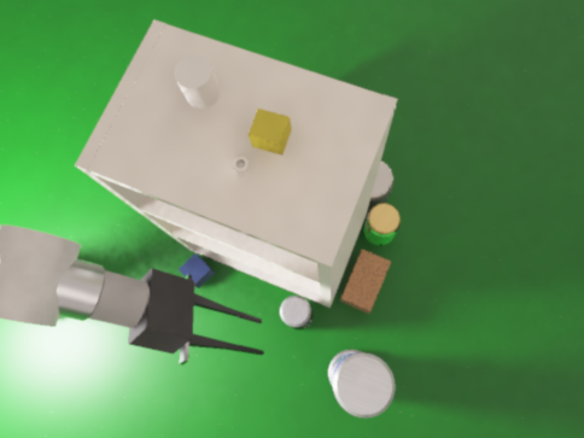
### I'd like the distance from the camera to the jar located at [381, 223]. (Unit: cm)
approximately 92.8 cm

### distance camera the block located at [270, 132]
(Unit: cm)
approximately 52.5 cm

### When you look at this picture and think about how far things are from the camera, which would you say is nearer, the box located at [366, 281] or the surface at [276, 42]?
the box located at [366, 281]

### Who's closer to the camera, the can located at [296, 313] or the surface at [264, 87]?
the surface at [264, 87]

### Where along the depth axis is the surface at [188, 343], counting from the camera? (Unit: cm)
approximately 61.3 cm

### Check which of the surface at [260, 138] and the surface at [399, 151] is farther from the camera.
the surface at [399, 151]

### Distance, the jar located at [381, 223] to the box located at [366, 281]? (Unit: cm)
approximately 11.4 cm

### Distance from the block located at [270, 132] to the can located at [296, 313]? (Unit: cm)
approximately 42.7 cm

